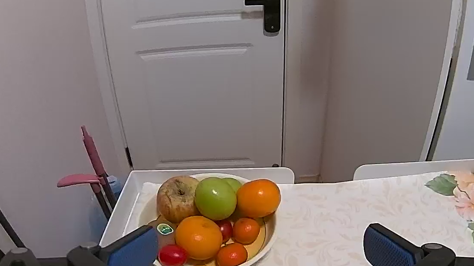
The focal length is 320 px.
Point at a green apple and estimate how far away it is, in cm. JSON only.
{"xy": [216, 199], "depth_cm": 38.9}
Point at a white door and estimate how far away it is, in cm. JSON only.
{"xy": [197, 30], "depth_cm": 118.5}
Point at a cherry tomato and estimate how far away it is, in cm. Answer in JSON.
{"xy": [173, 255], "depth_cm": 34.1}
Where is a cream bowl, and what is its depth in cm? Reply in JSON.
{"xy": [261, 255], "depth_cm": 36.8}
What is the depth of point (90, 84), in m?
1.18
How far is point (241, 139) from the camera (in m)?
1.47
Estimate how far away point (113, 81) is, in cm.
126.8
